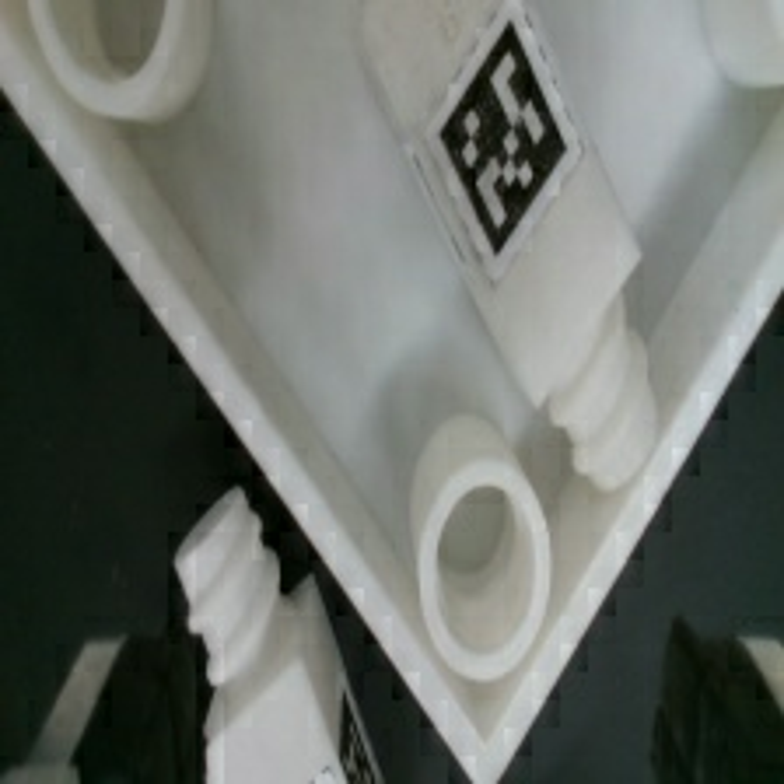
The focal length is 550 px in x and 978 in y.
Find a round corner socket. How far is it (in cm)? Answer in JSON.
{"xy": [491, 561], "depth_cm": 16.0}
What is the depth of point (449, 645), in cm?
13.7
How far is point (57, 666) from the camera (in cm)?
16.4
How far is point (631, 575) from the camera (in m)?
0.17
